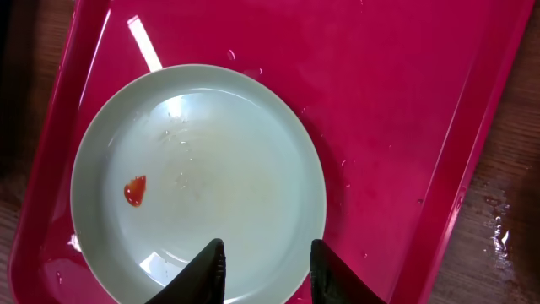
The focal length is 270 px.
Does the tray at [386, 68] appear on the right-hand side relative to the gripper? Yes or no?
yes
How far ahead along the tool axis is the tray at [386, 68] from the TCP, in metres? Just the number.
0.121
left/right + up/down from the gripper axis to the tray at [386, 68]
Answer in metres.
0.081 right and 0.045 up
